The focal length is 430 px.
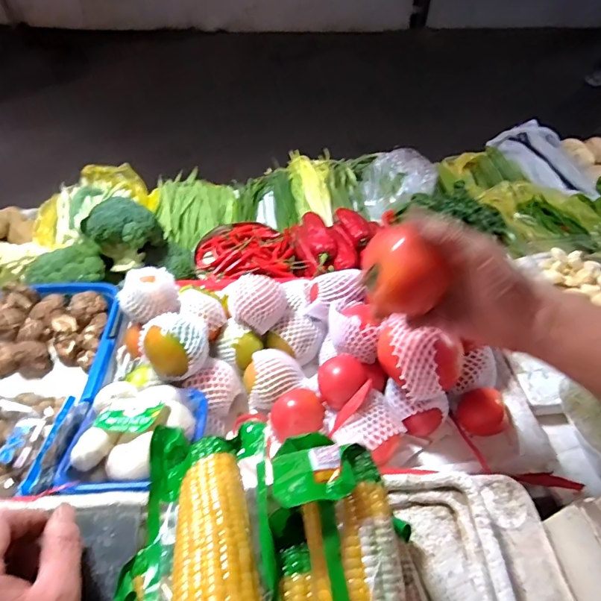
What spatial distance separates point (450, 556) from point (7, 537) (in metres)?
0.304

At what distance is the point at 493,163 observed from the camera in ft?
3.685

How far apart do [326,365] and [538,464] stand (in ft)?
0.838

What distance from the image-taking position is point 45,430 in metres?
0.403

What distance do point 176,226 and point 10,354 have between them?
21.12 inches

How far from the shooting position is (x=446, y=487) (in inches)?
13.68

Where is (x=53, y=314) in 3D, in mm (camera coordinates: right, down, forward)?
(-339, 19, 587)

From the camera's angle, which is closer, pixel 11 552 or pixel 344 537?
pixel 344 537

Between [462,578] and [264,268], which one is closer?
[462,578]

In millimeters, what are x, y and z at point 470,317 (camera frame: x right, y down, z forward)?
(146, 14, 367)

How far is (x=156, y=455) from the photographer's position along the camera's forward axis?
1.086 ft

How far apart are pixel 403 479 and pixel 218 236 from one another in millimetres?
597

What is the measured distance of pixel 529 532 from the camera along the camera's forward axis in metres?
0.349

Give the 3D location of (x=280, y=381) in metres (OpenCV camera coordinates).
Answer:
(-0.024, 0.098, 0.518)

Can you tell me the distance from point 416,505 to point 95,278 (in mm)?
567

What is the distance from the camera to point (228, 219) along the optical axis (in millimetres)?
1065

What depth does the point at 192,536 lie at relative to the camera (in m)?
0.270

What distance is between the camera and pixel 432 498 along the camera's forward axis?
0.347 meters

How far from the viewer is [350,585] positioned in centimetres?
23.2

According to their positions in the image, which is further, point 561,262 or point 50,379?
point 561,262

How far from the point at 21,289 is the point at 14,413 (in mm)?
268

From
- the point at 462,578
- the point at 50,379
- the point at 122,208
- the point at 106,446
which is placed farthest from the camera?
the point at 122,208

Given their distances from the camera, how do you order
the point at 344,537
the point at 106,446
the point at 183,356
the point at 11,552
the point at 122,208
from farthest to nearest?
the point at 122,208, the point at 183,356, the point at 106,446, the point at 11,552, the point at 344,537
